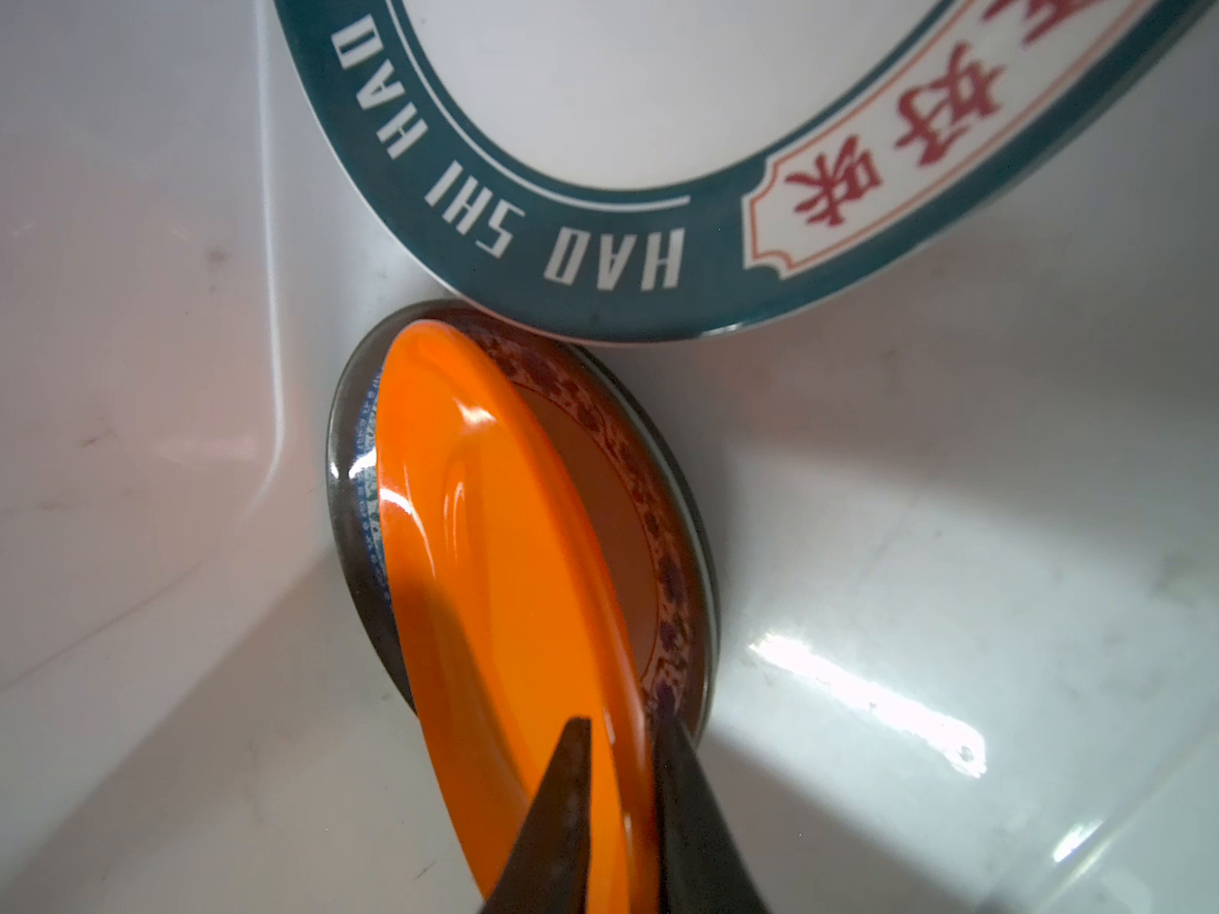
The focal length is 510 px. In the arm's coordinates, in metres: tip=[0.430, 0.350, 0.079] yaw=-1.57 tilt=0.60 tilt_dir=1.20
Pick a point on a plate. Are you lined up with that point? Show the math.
Plate: at (651, 169)
Spot straight below the gripper: (699, 634)
Offset right in the image ≈ -0.009 m
Offset up in the image ≈ 0.096 m
Image right, in the arm's axes = (cos(yaw), sin(yaw)) = (cos(-1.57), sin(-1.57)) = (0.001, -1.000)
Image up, in the arm's axes = (-sin(yaw), cos(yaw)) = (1.000, 0.001)
Move = offset right × image right + offset up × image up = -0.009 × (0.001, -1.000) + 0.096 × (1.000, 0.001) = (0.096, 0.009) m
Target = tip + move = (0.430, 0.350) + (0.096, 0.009) = (0.526, 0.359) m
Length of the move = √(0.096² + 0.009²) = 0.096 m
Lined up (within 0.02 m)? 0.096 ≥ 0.02, so no
